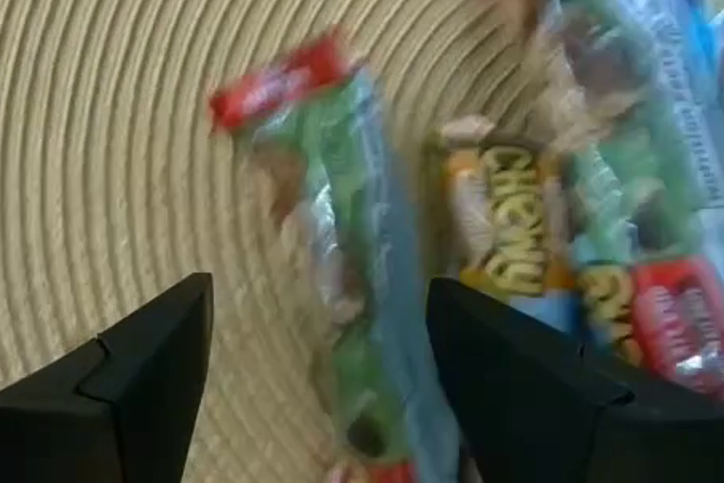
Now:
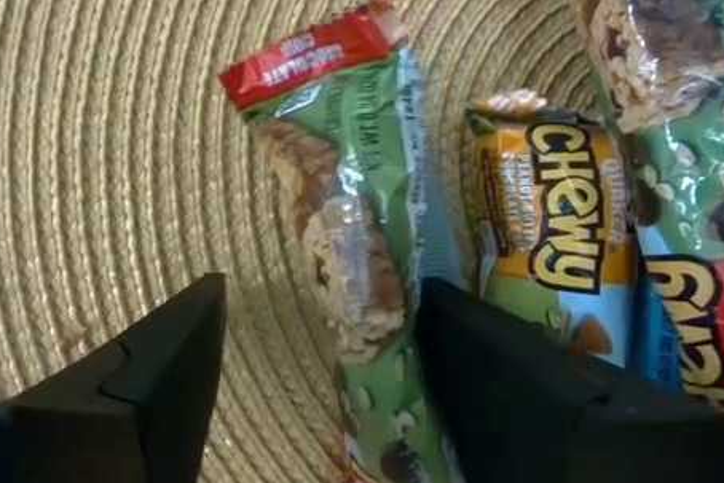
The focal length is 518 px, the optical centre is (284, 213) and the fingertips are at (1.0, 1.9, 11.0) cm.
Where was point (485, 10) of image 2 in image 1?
[445, 45]
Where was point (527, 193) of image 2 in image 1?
[480, 207]
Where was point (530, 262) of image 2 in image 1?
[485, 269]
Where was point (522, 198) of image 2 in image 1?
[476, 212]
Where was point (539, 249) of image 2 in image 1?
[492, 257]
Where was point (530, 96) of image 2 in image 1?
[482, 121]
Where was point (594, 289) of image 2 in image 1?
[541, 293]
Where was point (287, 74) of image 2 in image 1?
[265, 95]
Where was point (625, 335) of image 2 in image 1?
[571, 333]
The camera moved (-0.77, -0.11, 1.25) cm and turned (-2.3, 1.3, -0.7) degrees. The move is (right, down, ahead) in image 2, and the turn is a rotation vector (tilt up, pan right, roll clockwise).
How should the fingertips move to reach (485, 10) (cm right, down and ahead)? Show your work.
In image 1: (445, 45)
Lens distortion: small
With the camera's turn undone = (445, 45) rotated by (2.3, -1.3, 0.7) degrees = (437, 25)
Disparity in x = 437 − 485 = -48 px
Pixels from centre = 437 − 284 = 153 px
Depth = (focal length × move right − pixels from centre × move ahead) / disparity = (518 × (-0.77) − 153 × 1.25) / (-48) = (-398.86 − 191.25) / (-48) = -590.11 / (-48) = 12.3 cm
Right of the camera = (x − centre x) × depth / focal length = (485 − 284) × 12.3 / 518 = 4.8 cm
Down from the camera = (y − centre y) × depth / focal length = (10 − 213) × 12.3 / 518 = -4.8 cm
From the fingertips = (right, down, depth) − fingertips = (4.8, -4.8, 12.3) − (1.0, 1.9, 11.0) = (3.8, -6.7, 1.3) cm
Is that point where the fingertips would close? no
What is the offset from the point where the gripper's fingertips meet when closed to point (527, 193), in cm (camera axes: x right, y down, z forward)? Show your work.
In image 1: (480, 207)
Lens distortion: small
With the camera's turn undone = (480, 207) rotated by (2.3, -1.3, 0.7) degrees = (467, 189)
Disparity in x = 467 − 527 = -60 px
Pixels from centre = 467 − 284 = 183 px
Depth = (focal length × move right − pixels from centre × move ahead) / disparity = (518 × (-0.77) − 183 × 1.25) / (-60) = (-398.86 − 228.75) / (-60) = -627.61 / (-60) = 10.5 cm
Right of the camera = (x − centre x) × depth / focal length = (527 − 284) × 10.5 / 518 = 4.9 cm
Down from the camera = (y − centre y) × depth / focal length = (193 − 213) × 10.5 / 518 = -0.4 cm
From the fingertips = (right, down, depth) − fingertips = (4.9, -0.4, 10.5) − (1.0, 1.9, 11.0) = (3.9, -2.3, -0.5) cm
Is that point where the fingertips would close? no
